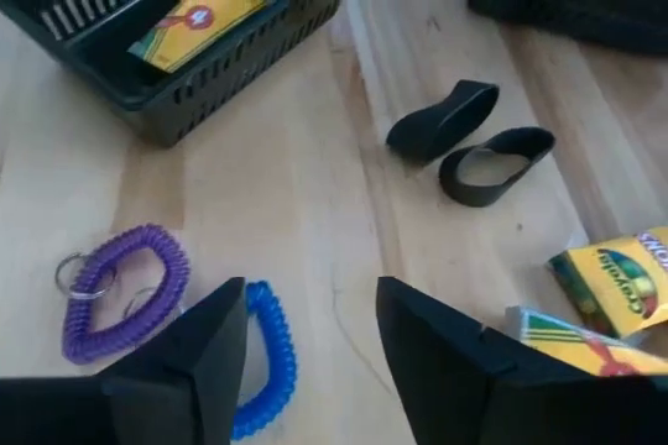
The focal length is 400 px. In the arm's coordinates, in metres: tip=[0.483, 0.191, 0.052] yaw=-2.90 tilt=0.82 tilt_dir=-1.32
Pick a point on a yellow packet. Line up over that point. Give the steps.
Yellow packet: at (188, 26)
Where the gripper would land: (310, 330)
Error right in the picture ≈ -0.058 m
Error up in the picture ≈ 0.143 m
Picture right, in the arm's axes = (cos(yaw), sin(yaw)) = (cos(-2.90), sin(-2.90)) = (-0.971, -0.239)
Picture up, in the arm's axes = (-sin(yaw), cos(yaw)) = (0.239, -0.971)
Move = error right · picture right + error up · picture up = -0.058 · (-0.971, -0.239) + 0.143 · (0.239, -0.971) = (0.090, -0.125) m
Goal = tip + move = (0.483, 0.191) + (0.090, -0.125) = (0.573, 0.066) m
Distance to move = √(0.090² + (-0.125)²) = 0.154 m
Lined up before the move (within 0.02 m)? 0.154 ≥ 0.02, so no
